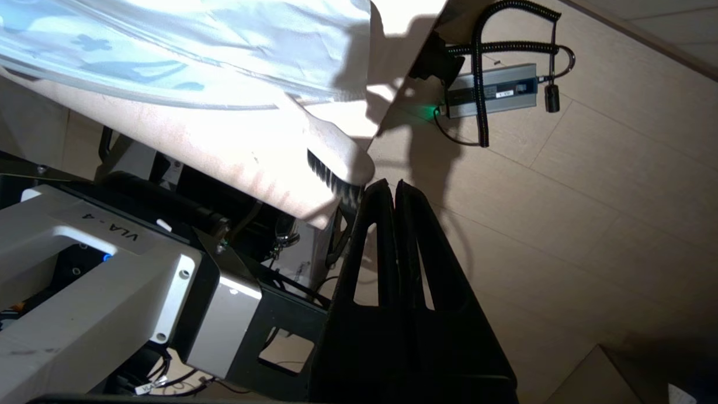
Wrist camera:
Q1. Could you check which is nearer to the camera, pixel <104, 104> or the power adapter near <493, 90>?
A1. Pixel <104, 104>

